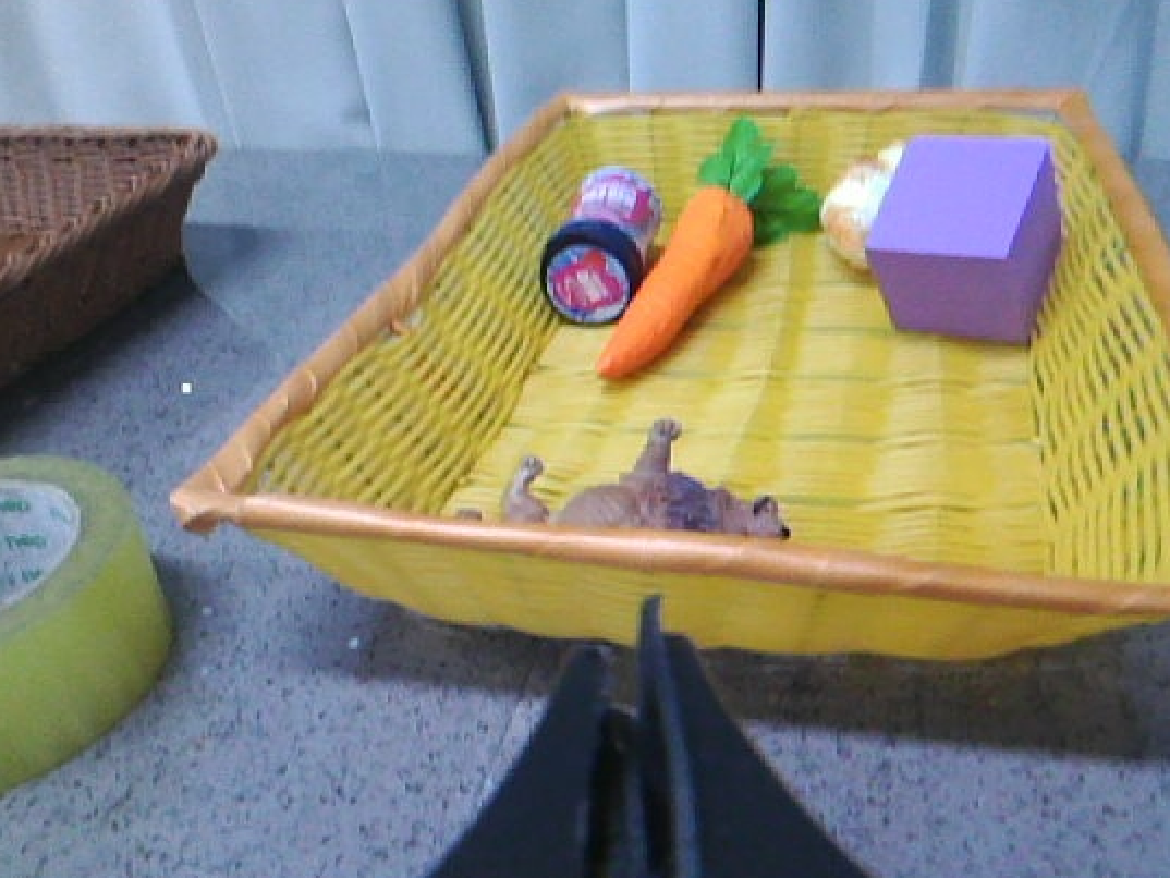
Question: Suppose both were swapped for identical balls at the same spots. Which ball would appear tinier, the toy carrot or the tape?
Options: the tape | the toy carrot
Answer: the toy carrot

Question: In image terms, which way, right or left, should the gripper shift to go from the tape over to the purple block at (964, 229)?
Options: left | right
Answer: right

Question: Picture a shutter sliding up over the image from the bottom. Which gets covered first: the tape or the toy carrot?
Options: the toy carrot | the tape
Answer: the tape

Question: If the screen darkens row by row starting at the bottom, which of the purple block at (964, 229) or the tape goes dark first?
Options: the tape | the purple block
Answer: the tape

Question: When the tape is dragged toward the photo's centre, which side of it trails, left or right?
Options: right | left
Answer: left

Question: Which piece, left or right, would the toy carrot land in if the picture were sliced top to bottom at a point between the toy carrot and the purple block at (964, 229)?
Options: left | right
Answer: left

